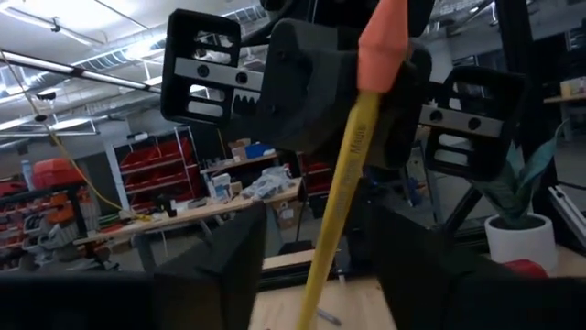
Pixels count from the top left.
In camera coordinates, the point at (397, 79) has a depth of 7 centimeters.
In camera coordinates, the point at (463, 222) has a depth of 59 centimeters.
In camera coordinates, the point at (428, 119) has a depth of 15 centimeters.
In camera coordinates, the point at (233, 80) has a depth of 15 centimeters.
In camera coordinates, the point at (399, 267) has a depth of 8 centimeters.
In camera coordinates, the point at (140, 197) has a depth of 437 centimeters.
